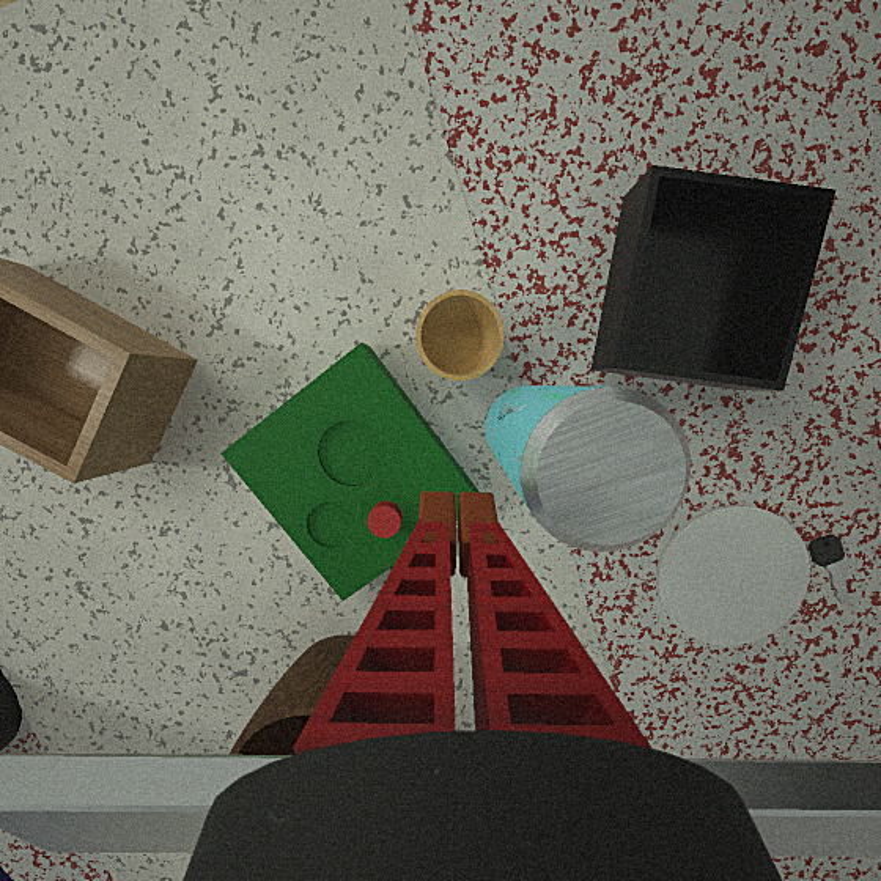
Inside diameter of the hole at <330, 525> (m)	0.029 metres
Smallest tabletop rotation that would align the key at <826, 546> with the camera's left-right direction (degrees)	67 deg
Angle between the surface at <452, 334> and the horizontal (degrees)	0 deg
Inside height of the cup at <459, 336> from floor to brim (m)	0.031 metres
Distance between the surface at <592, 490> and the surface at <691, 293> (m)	0.188 metres
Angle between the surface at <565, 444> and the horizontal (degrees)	0 deg
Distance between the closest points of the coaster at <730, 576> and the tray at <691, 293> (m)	0.075 metres
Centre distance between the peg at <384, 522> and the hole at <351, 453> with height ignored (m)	0.044 metres
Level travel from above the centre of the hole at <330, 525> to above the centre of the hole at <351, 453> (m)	0.047 metres
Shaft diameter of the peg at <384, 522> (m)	0.019 metres
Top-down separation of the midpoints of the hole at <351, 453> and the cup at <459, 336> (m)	0.092 metres
